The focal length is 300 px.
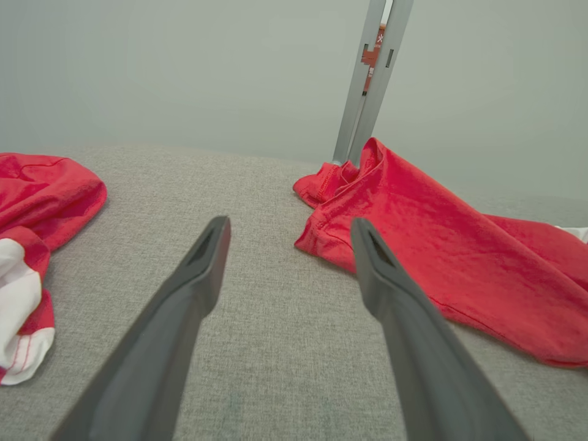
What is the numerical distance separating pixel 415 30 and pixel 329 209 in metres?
0.53

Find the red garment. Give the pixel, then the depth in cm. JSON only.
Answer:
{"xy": [474, 276], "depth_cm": 22.4}

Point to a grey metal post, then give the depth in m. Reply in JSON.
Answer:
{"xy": [370, 80], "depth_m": 0.634}

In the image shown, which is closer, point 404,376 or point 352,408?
point 404,376

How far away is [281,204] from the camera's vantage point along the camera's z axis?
0.30m

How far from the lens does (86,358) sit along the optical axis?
0.520ft

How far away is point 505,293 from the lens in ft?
0.70

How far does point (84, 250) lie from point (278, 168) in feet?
0.75

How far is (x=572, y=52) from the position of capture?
613 mm

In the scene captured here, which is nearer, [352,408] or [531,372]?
[352,408]

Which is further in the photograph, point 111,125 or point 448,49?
point 111,125

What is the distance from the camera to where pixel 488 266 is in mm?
224

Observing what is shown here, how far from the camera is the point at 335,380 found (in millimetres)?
172

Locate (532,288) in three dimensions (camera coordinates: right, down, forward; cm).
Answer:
(16.1, 4.6, 20.8)

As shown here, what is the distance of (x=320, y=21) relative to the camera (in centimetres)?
56.4

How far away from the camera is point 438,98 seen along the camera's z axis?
0.66 meters

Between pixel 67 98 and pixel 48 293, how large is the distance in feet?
2.11

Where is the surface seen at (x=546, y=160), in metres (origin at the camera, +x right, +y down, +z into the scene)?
(0.637, -0.151, 0.765)

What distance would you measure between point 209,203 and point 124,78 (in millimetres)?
512
